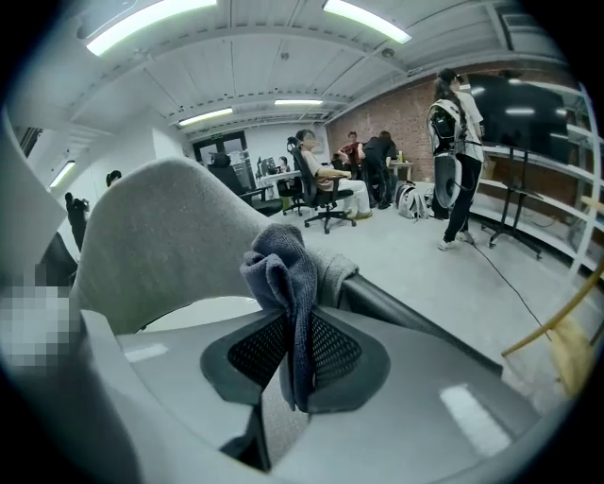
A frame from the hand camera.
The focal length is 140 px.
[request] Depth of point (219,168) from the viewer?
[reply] 1.29 m
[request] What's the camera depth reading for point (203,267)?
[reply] 0.19 m
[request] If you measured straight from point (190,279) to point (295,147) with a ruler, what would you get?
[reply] 1.53 m
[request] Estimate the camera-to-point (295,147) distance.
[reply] 1.34 m
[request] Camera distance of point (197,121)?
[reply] 2.65 m
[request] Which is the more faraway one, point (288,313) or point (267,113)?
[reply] point (267,113)
